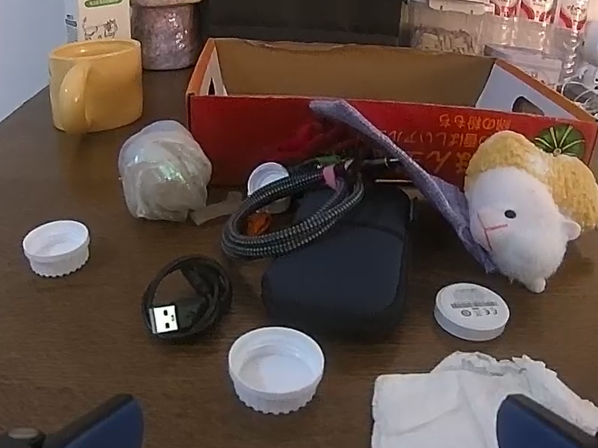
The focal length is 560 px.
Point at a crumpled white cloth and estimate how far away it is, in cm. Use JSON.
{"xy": [459, 429], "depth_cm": 22.1}
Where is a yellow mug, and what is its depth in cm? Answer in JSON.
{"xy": [94, 82], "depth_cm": 47.0}
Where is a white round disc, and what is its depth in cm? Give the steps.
Position in the image: (471, 311)
Endpoints: (435, 300), (506, 324)
Apparent size = sqrt((506 - 435)^2 + (324 - 300)^2) = 75 px
Actual size: about 4.1 cm
Distance from the camera = focal length * actual size / apparent size = 560 * 4.1 / 75 = 30.6 cm
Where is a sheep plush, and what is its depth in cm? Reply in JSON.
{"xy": [534, 213], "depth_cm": 30.8}
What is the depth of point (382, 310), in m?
0.264
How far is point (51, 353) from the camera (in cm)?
25.1
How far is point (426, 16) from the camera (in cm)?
69.5
